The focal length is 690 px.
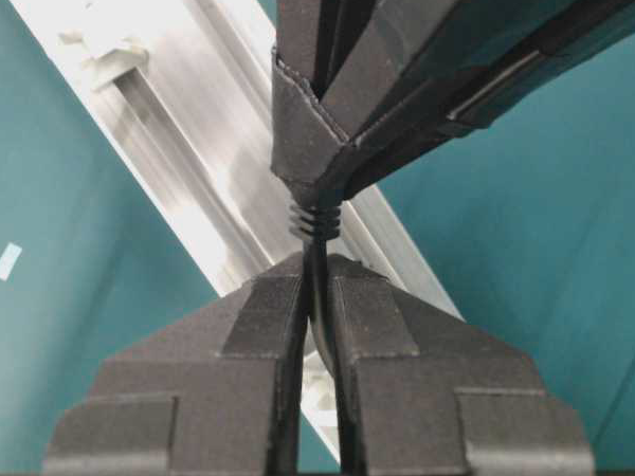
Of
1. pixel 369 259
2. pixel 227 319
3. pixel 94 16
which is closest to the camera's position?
pixel 227 319

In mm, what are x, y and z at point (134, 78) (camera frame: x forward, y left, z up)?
(205, 54, 47)

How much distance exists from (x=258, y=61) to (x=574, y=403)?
0.561ft

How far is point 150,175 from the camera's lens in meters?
0.211

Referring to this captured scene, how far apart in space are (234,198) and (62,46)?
0.220 feet

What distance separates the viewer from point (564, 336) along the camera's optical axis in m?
0.256

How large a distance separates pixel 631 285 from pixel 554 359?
1.59 inches

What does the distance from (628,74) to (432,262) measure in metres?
0.099

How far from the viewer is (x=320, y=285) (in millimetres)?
155

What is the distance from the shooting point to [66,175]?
22.8cm

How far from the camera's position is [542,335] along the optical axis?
0.255 m

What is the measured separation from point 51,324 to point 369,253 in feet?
0.358

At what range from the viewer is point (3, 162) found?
22.5cm

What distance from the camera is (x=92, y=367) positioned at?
0.232m

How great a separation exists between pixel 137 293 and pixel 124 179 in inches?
1.52

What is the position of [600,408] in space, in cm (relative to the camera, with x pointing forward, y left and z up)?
(26.2, -10.8, -6.5)

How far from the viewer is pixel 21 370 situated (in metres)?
0.230

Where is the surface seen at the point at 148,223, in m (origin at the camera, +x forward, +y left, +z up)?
(0.232, 0.057, 0.005)

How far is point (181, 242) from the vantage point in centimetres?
23.4

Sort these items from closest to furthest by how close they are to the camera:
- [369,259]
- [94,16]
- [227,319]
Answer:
1. [227,319]
2. [94,16]
3. [369,259]

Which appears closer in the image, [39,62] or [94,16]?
[94,16]

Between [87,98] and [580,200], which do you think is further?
[580,200]

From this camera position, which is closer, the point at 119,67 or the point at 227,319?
the point at 227,319
